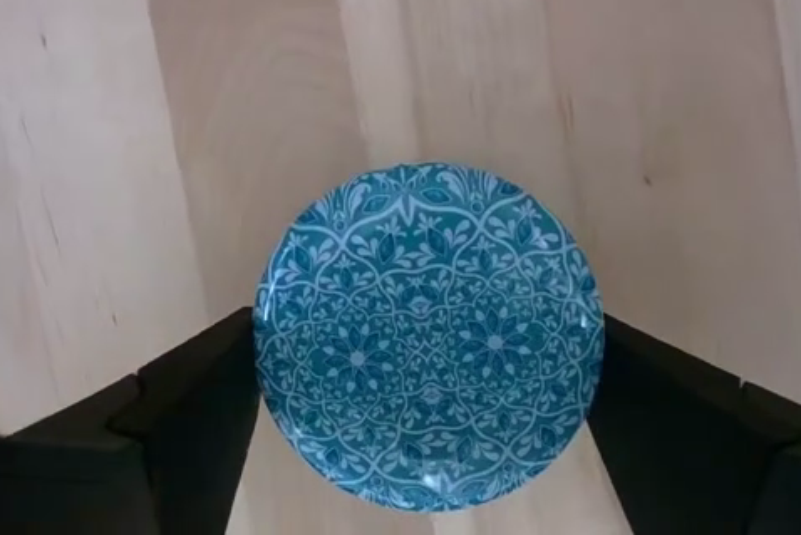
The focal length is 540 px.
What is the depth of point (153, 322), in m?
0.138
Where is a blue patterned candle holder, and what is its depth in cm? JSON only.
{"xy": [431, 314], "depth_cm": 8.9}
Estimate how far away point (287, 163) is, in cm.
13.1
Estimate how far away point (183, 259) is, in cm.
13.6
